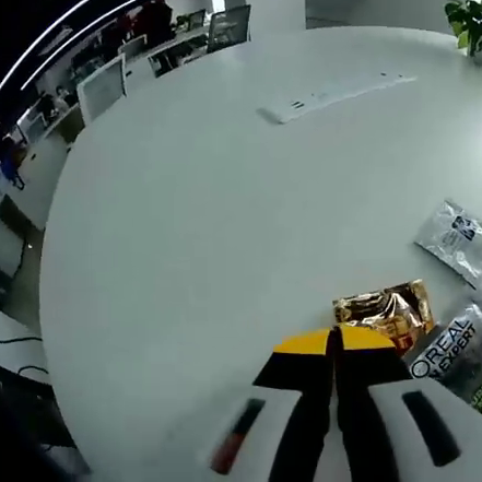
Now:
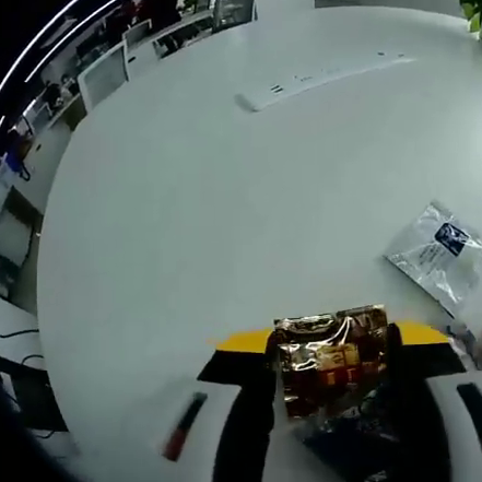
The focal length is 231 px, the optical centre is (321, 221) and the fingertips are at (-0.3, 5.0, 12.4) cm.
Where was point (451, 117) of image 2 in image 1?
[451, 130]
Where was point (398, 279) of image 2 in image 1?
[427, 259]
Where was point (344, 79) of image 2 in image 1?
[356, 97]
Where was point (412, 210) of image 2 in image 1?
[429, 206]
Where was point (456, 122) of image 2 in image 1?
[455, 134]
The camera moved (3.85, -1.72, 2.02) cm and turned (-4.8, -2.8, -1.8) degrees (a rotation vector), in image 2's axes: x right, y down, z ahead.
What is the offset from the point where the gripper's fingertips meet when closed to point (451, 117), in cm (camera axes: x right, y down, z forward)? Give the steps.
Same point in image 1: (451, 130)
Lens distortion: too large to triangulate
Depth ≈ 21.2 cm
Right of the camera ≈ 14.9 cm
Down from the camera ≈ -11.8 cm
From the fingertips = (right, down, depth) - fingertips = (14.9, -11.8, 21.2) - (-0.3, 5.0, 12.4) = (15.2, -16.8, 8.8) cm
Between the fingers? no
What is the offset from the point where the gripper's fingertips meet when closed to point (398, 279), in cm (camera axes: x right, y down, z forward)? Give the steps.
Same point in image 1: (427, 259)
Lens distortion: too large to triangulate
Depth ≈ 13.3 cm
Right of the camera ≈ 4.7 cm
Down from the camera ≈ 3.5 cm
From the fingertips = (right, down, depth) - fingertips = (4.7, 3.5, 13.3) - (-0.3, 5.0, 12.4) = (5.0, -1.5, 0.9) cm
Between the fingers? no
